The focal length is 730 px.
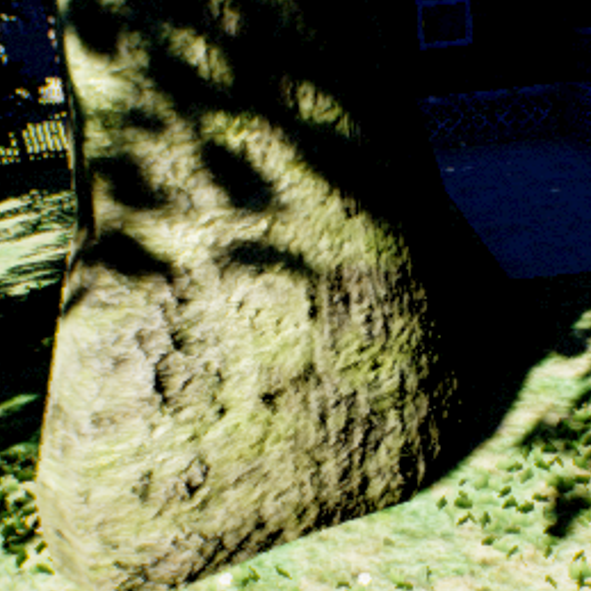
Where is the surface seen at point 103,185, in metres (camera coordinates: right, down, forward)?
(-0.90, -0.51, 3.71)

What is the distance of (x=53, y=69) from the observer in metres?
61.8

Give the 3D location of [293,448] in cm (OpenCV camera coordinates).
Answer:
(0, 82, 382)

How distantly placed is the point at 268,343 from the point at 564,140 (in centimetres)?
1262

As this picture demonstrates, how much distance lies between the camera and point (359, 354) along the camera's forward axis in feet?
12.8

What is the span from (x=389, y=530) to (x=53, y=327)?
5007 mm

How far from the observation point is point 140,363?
12.2 ft

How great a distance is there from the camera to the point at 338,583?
3523 mm

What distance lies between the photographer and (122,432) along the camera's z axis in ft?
12.1

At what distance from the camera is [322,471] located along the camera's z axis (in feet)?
12.7

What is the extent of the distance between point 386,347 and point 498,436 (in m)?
1.25

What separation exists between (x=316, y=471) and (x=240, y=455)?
0.42 meters

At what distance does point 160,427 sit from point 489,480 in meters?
1.89

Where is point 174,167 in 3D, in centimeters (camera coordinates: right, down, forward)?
(-56, -59, 365)

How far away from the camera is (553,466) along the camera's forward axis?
166 inches

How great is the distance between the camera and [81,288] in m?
3.91

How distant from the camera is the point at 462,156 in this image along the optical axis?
14.3 m

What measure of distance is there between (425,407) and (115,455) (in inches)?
66.8
